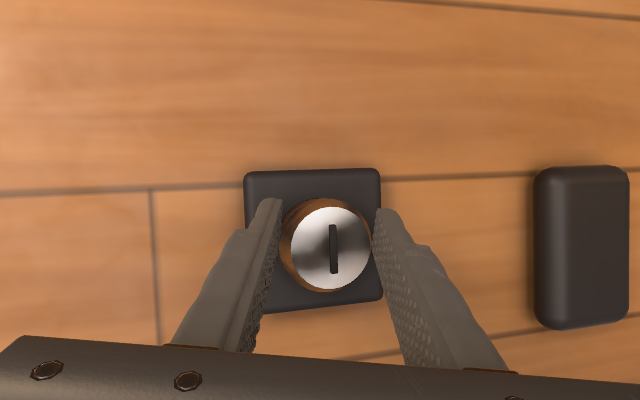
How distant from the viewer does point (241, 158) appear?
238 mm

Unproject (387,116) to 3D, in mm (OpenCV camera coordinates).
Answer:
(45, -56, 260)

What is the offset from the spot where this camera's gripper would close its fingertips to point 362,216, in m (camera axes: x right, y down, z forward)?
(0.020, -0.004, 0.010)

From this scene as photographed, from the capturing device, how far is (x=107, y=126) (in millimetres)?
219

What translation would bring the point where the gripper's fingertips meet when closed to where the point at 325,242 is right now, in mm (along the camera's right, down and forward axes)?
(-1, 9, -3)

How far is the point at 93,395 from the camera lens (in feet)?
0.205

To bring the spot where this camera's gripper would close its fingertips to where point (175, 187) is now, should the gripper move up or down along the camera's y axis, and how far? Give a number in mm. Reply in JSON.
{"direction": "up", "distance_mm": 20}

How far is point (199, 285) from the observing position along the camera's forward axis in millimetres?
235

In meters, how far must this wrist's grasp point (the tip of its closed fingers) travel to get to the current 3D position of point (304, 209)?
0.015

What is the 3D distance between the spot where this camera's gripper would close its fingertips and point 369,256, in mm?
32

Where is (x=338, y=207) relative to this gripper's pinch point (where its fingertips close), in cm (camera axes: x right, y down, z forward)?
(0.6, -0.9, -0.2)

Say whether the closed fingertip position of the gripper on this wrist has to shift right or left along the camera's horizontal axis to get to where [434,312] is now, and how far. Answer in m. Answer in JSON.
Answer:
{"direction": "right", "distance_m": 0.030}

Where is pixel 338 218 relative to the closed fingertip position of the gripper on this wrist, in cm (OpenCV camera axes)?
(0.6, -0.3, -0.1)

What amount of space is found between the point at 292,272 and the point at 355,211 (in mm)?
48

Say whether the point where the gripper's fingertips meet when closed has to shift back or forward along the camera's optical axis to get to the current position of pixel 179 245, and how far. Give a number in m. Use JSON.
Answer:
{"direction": "forward", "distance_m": 0.023}

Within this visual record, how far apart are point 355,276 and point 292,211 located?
5.0 centimetres

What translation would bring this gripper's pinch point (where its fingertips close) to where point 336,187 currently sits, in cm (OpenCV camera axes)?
(0.6, -2.1, 2.7)

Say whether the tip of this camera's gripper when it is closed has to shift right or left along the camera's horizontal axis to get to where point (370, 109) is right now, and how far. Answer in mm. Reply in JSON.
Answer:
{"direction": "right", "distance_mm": 29}

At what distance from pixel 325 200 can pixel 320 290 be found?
49mm

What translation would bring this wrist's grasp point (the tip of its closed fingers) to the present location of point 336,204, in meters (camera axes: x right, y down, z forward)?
(0.005, -0.011, 0.001)
